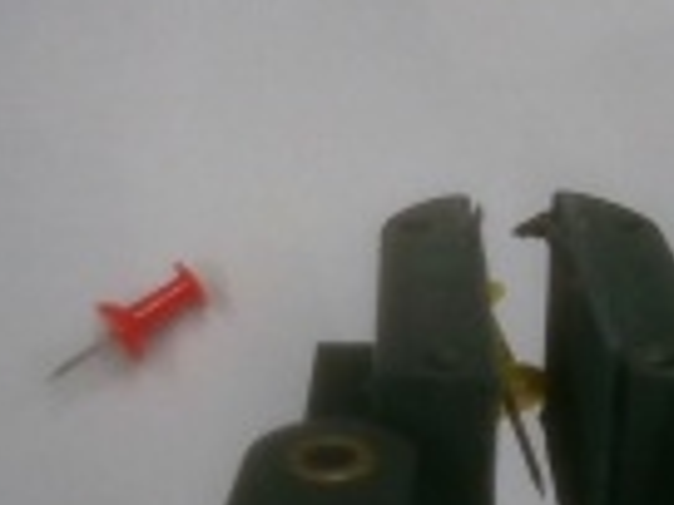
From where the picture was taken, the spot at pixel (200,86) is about 16.3 centimetres away.
